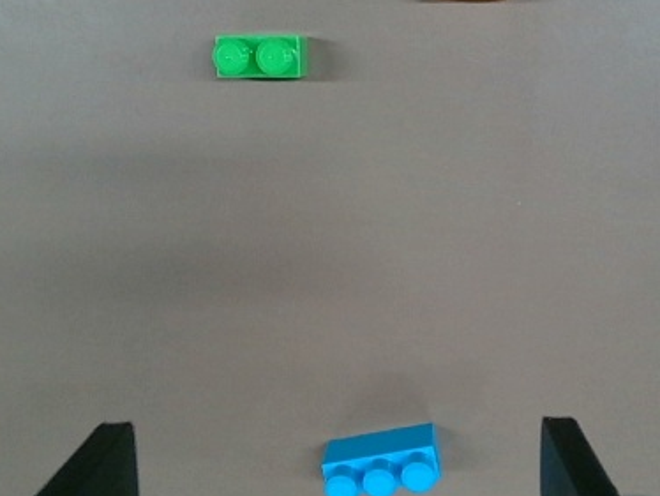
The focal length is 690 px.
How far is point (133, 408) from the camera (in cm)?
60.2
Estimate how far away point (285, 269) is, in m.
0.573
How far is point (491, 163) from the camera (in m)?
0.549
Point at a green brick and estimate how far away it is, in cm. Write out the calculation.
Position in the image: (244, 55)
Edges: (212, 56), (306, 56)
Size in pixels = 306 - 212 = 94 px
Real size: about 6.7 cm
Distance from the camera = focal length * real size / size in pixels = 690 * 6.7 / 94 = 49.2 cm
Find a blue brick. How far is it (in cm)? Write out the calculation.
Position in the image: (382, 461)
Edges: (324, 475), (440, 454)
Size in pixels = sqrt((440 - 324)^2 + (475 - 454)^2) = 118 px
Real size: about 9.6 cm
Distance from the camera = focal length * real size / size in pixels = 690 * 9.6 / 118 = 56.1 cm
